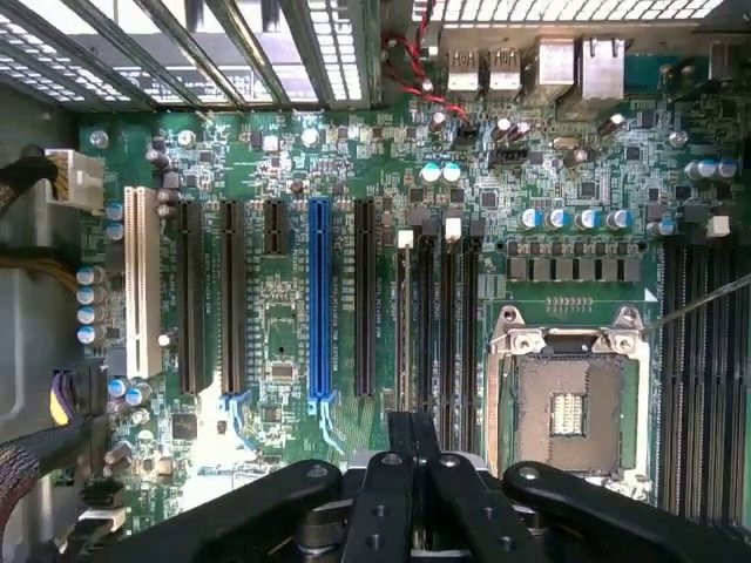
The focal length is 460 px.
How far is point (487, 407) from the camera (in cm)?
21.6
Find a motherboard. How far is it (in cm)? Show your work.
Position in the image: (303, 276)
Edges: (86, 311), (669, 278)
Span in the image = √((669 − 86)² + (311 − 278)²) = 584 px
True span ≈ 27.1 cm
Depth = focal length × true span ÷ span in the image = 460 × 27.1 ÷ 584 = 21.3 cm
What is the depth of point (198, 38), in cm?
15.0
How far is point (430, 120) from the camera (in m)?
0.21
